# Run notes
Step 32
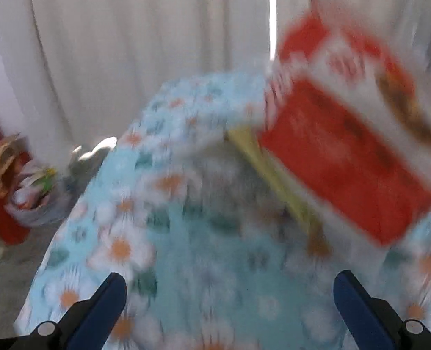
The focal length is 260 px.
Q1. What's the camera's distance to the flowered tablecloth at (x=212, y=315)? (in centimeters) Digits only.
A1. 16.5

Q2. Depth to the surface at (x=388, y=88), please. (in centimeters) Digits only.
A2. 12.5

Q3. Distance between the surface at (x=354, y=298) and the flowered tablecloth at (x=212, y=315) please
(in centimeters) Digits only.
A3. 11.4

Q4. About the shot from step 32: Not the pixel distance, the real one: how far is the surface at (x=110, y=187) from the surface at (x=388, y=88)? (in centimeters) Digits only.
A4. 27.2

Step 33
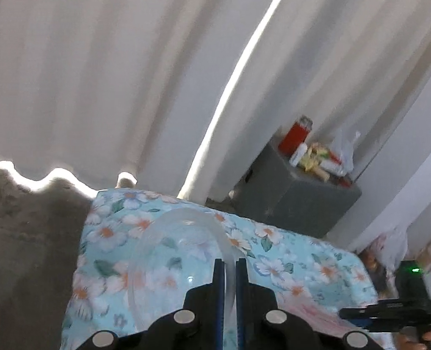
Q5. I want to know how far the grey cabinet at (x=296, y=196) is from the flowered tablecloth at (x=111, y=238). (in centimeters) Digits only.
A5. 92.9

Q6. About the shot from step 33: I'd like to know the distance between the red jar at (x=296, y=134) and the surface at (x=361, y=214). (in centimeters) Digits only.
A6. 71.6

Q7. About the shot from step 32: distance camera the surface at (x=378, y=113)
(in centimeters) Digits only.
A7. 12.9

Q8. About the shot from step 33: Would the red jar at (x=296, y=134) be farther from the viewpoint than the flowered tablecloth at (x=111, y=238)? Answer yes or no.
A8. Yes.

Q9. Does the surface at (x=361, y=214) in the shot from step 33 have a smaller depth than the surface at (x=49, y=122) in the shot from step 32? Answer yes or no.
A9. No.

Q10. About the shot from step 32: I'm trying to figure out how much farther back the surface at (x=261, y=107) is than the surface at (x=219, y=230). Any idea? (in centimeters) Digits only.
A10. 18.0

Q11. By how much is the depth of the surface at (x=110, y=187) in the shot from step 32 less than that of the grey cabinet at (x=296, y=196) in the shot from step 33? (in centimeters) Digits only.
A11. 83.9

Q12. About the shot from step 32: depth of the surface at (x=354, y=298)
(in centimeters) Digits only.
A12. 8.1

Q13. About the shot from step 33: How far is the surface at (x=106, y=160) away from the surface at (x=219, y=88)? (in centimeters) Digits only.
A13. 57.8

